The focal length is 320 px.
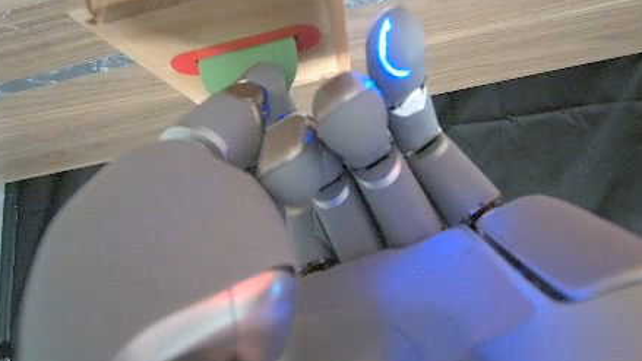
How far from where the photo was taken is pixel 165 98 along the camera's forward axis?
1.143 ft

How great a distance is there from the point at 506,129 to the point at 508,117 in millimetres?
19

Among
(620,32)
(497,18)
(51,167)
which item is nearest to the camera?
(497,18)

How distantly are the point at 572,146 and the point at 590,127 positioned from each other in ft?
0.136

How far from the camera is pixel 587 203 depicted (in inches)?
19.95

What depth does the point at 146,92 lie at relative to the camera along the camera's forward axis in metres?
0.329

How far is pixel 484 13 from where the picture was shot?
0.315 meters

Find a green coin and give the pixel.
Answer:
(246, 67)

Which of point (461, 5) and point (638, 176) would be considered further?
point (638, 176)

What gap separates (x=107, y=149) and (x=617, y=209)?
2.506 feet

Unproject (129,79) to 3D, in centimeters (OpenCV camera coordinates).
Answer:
(-17.7, -8.6, 30.0)

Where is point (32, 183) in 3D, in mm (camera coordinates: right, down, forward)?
(-543, 5, 617)

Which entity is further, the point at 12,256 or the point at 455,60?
the point at 12,256

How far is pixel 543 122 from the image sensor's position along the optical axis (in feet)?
1.721

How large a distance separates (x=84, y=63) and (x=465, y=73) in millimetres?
440

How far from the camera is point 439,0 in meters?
0.282

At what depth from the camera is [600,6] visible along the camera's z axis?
13.50 inches

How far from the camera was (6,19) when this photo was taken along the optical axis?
20.8 centimetres
